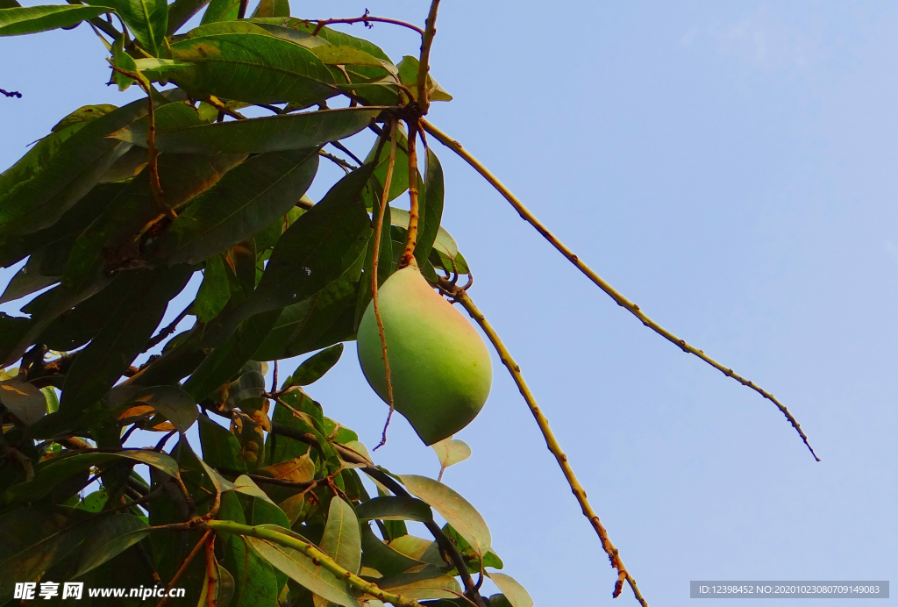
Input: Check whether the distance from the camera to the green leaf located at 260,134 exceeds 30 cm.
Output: yes
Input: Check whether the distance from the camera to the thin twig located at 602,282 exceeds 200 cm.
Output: no
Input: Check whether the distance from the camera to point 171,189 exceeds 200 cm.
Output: no
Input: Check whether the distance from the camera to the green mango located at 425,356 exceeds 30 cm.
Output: yes
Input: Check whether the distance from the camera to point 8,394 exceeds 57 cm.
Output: yes
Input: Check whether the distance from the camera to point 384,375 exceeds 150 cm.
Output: no
